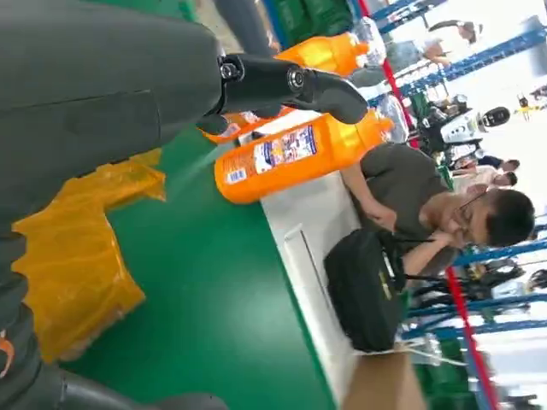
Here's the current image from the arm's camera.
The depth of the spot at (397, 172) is 126.0cm.
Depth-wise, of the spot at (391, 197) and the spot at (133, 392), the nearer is the spot at (133, 392).
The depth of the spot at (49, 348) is 32.0cm.
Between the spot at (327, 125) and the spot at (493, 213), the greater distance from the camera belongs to the spot at (493, 213).
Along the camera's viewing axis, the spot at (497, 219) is 100.2cm out.
